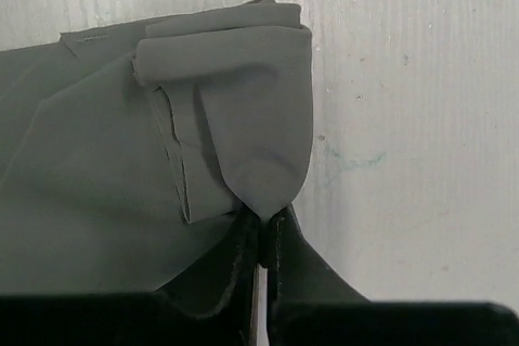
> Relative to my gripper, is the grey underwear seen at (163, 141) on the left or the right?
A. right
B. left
B.
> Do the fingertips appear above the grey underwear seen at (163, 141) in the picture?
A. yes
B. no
B.
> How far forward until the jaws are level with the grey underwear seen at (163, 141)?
0.9 cm
